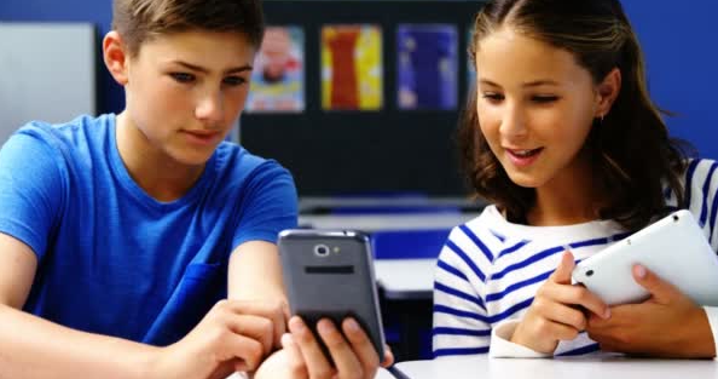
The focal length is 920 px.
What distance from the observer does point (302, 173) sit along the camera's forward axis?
584 centimetres

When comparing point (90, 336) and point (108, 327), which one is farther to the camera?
point (108, 327)

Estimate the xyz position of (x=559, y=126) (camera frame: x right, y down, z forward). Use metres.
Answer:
(0.34, -0.11, 1.59)

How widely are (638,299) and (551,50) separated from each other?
45cm

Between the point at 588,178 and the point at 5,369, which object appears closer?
the point at 5,369

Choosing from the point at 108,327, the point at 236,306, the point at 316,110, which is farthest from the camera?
the point at 316,110

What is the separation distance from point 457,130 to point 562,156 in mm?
416

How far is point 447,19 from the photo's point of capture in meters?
5.96

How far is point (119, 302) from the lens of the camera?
1580 millimetres

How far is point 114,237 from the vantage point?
1.59 meters

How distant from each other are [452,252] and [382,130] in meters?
4.18

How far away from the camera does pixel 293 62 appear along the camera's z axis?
5.93 metres

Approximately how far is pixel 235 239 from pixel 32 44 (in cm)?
435

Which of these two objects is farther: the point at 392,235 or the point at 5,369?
the point at 392,235

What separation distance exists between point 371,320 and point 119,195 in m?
0.65

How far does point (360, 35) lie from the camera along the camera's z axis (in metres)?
5.92

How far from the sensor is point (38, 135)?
1604mm

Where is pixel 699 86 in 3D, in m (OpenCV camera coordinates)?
(1.96, -0.59, 5.31)

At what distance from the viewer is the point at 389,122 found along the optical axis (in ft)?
19.6

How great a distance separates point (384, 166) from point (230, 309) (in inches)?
181

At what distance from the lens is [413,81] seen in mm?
6010

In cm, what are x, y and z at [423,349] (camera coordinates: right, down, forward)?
(20, 49, 282)

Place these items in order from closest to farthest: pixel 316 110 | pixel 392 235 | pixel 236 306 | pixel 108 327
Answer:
pixel 236 306 → pixel 108 327 → pixel 392 235 → pixel 316 110
